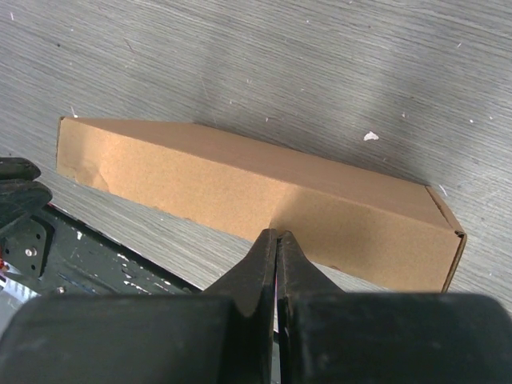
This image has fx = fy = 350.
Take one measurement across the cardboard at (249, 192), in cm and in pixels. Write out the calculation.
Real size ≈ 19.3 cm
Opposite edges: (58, 139), (461, 252)
Size in pixels = √((461 − 58)² + (252 − 139)²) = 419 px
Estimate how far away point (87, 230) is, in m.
0.365
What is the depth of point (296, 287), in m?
0.084
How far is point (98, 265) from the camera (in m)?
0.364
